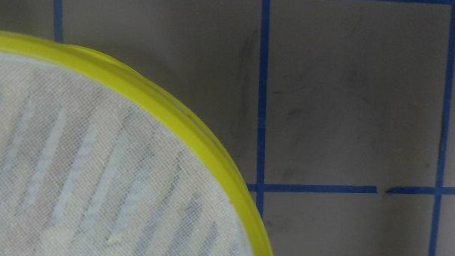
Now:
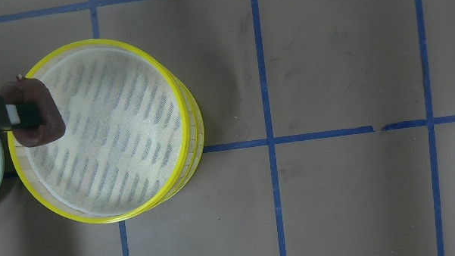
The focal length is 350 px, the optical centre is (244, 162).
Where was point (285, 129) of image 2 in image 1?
[279, 177]
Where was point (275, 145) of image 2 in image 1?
[265, 193]
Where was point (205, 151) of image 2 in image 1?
hidden
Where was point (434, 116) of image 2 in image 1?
[444, 185]
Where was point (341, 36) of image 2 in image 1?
[360, 79]
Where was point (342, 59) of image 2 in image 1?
[357, 105]
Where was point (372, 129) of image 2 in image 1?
[375, 190]
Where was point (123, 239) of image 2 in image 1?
out of view
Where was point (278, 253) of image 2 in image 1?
out of view
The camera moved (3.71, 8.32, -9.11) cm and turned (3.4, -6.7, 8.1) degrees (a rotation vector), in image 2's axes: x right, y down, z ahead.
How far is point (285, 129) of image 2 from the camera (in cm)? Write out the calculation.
Same point in image 1: (279, 177)
Lens distortion: small
Without the rotation = (279, 177) rotated by (-3.4, 6.7, -8.1) degrees = (324, 190)
Disparity in y = 190 - 129 = 61 px
Pixels from centre = 190 - 162 = 28 px
Depth = (focal length * move down - pixels from centre * move ahead) / disparity = (350 * 8.32 - 28 * (-9.11)) / 61 = (2912 - (-255.08)) / 61 = 3167.08 / 61 = 51.9 cm
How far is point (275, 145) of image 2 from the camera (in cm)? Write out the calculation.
Same point in image 1: (265, 193)
Lens distortion: small
Without the rotation = (265, 193) rotated by (-3.4, 6.7, -8.1) degrees = (312, 208)
Disparity in y = 208 - 145 = 63 px
Pixels from centre = 208 - 162 = 46 px
Depth = (focal length * move down - pixels from centre * move ahead) / disparity = (350 * 8.32 - 46 * (-9.11)) / 63 = (2912 - (-419.06)) / 63 = 3331.06 / 63 = 52.9 cm
